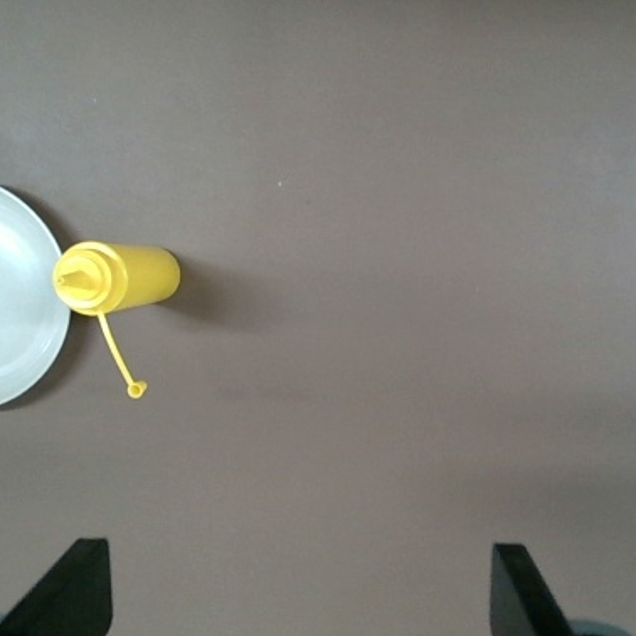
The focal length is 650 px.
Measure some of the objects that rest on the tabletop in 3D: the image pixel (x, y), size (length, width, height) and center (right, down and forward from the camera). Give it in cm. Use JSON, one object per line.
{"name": "yellow squeeze bottle", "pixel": [100, 280], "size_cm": [10.2, 4.2, 16.0], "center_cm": [-12.6, -0.5, 48.7]}

